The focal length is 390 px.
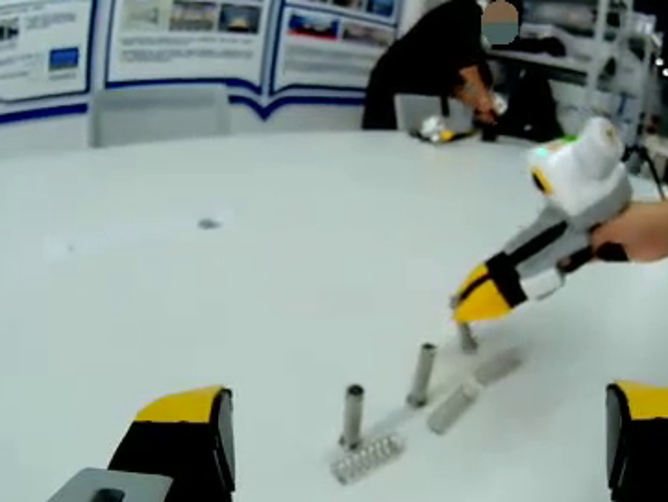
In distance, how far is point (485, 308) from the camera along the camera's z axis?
11.98 inches

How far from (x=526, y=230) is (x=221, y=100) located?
1.010 meters

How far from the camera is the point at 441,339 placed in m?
0.366

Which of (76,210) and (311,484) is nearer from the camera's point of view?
(311,484)

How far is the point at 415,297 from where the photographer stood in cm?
43.3

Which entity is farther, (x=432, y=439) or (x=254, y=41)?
(x=254, y=41)

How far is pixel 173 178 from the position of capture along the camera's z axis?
0.724m

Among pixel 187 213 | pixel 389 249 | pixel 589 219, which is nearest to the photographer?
pixel 589 219

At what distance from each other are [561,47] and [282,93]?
1810 millimetres

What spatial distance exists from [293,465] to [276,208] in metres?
0.458

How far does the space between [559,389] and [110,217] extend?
62.8 cm

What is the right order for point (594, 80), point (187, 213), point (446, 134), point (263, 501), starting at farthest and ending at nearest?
point (594, 80) → point (446, 134) → point (187, 213) → point (263, 501)

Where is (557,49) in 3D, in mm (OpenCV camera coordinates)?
(1353, -1251, 1906)

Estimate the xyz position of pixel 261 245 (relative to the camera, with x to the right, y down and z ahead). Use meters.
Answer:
(-0.096, -0.006, 0.515)

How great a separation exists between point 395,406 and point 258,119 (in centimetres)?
229.6

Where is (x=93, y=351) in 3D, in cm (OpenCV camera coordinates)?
(-22.4, 9.5, 30.3)

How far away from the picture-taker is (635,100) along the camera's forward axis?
2.410 meters

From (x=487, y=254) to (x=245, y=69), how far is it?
2046 millimetres

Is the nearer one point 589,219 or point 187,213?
point 589,219

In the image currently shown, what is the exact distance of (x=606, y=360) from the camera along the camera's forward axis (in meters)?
0.324

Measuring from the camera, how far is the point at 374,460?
24.2 centimetres

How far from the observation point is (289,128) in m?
2.474

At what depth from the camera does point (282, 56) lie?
86.46 inches
